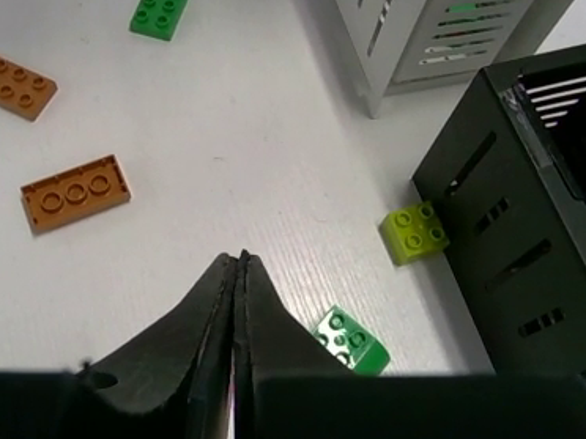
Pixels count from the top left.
If this photo were rotated 90 degrees clockwise, would the green brick @ <411, 230> be below or above the green lego @ <156, 18>?
Below
Is pulling the green lego @ <156, 18> to the left in the photo a way to move it away from the green brick @ <411, 230>?
Yes
